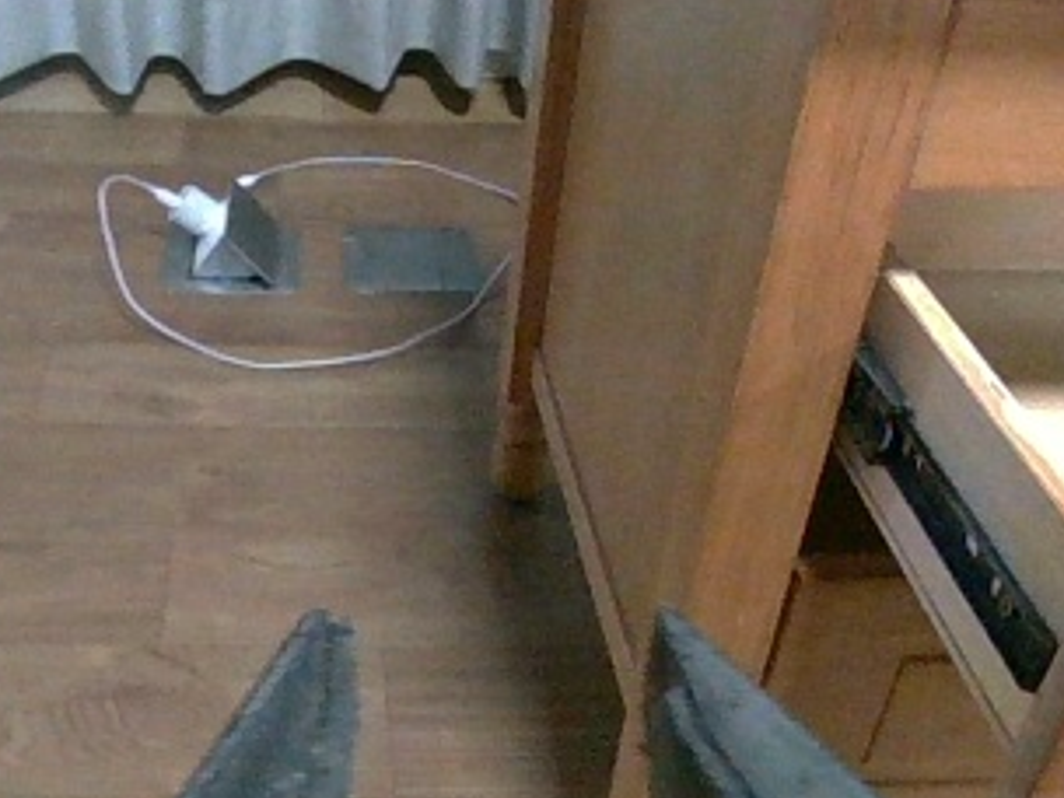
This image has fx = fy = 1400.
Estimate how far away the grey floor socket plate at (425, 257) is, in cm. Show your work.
Actual size ≈ 12.9 cm
Edge pixels: (341, 260), (484, 260)
Size in pixels = 484 − 341 = 143 px
Distance = focal length × actual size ÷ size in pixels = 1400 × 12.9 ÷ 143 = 126.3 cm
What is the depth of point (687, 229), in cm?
52.7
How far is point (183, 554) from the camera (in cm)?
91.6
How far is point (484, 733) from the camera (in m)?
0.792
